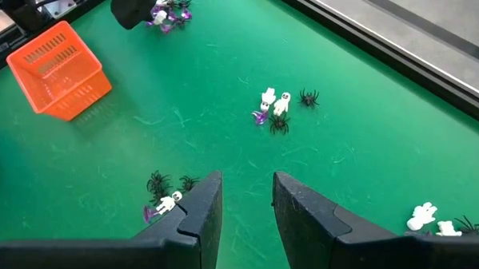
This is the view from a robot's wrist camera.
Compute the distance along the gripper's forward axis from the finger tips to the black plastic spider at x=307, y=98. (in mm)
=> 271 mm.
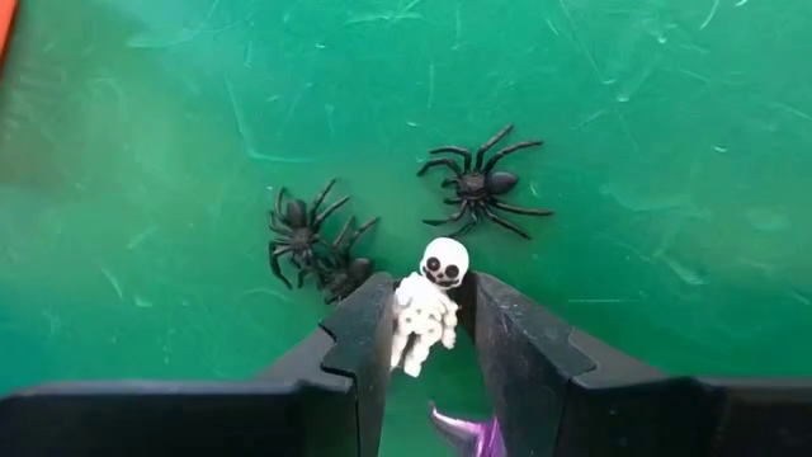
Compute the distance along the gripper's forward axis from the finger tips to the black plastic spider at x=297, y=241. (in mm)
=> 22 mm.
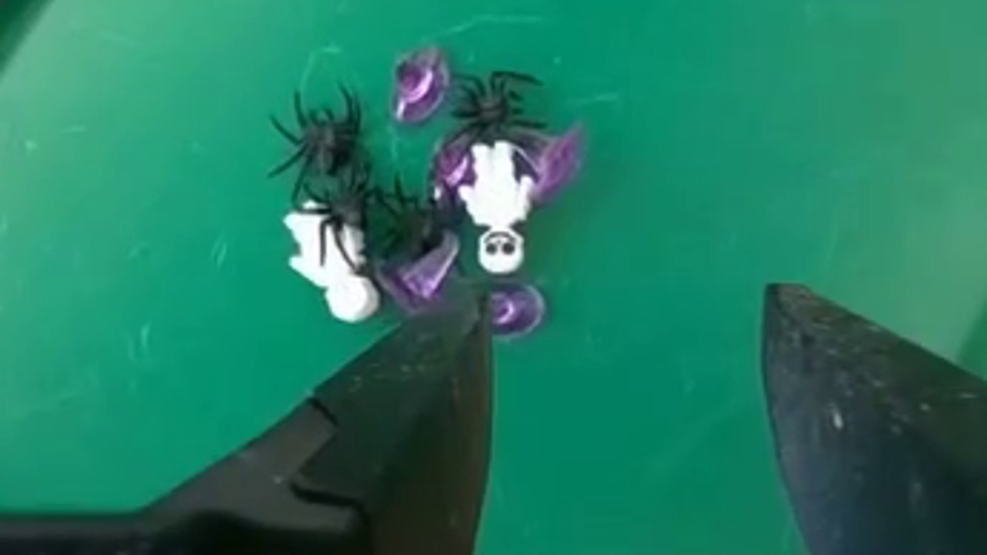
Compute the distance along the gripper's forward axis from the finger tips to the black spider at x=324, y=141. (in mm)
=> 155 mm.
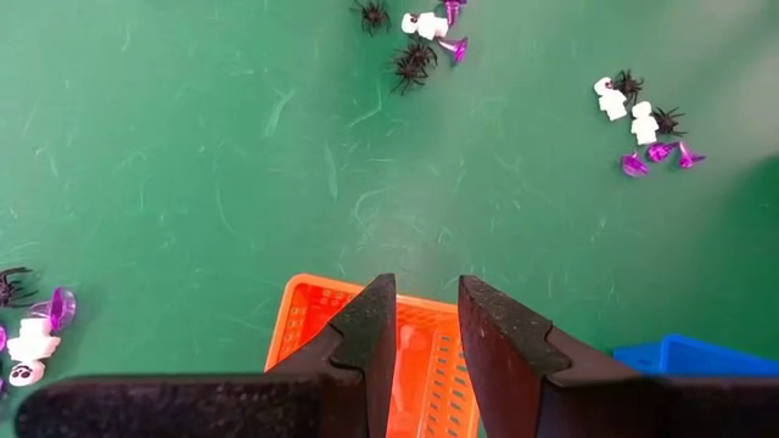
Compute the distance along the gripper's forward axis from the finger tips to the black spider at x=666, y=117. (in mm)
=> 251 mm.
